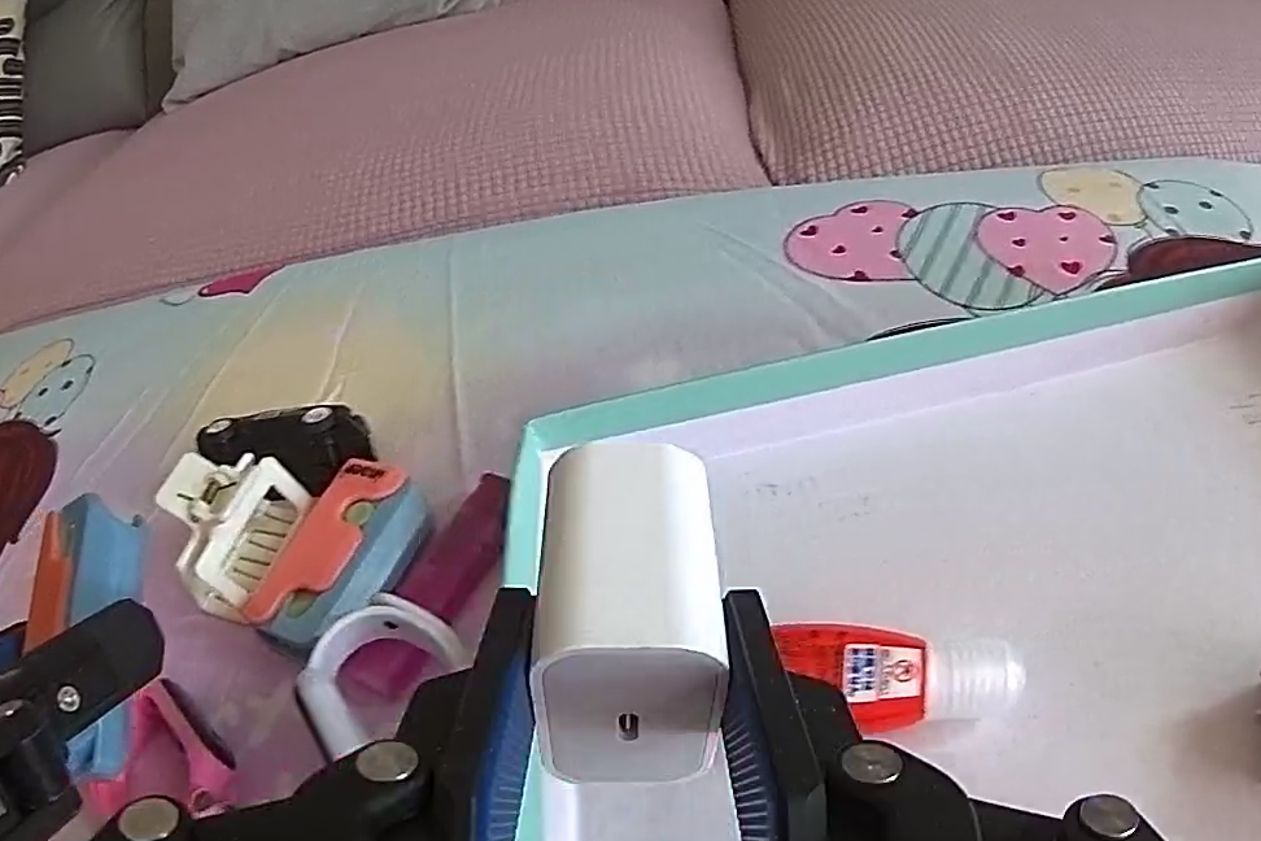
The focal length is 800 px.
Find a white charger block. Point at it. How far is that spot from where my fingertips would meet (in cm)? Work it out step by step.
Where the fingertips would meet: at (624, 623), depth ~ 12.9 cm
White charger block: at (628, 636), depth ~ 10.3 cm
Forward = object depth - fingertip depth = 10.3 - 12.9 = -2.6 cm
Right of the fingertips ~ 0.0 cm
Down from the fingertips ~ -0.6 cm
Total distance = sqrt(forward**2 + right**2 + down**2) = sqrt((-2.6)**2 + 0.0**2 + (-0.6)**2) = 2.7 cm
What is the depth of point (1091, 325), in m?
0.224
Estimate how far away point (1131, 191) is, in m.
0.307
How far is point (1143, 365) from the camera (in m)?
0.230
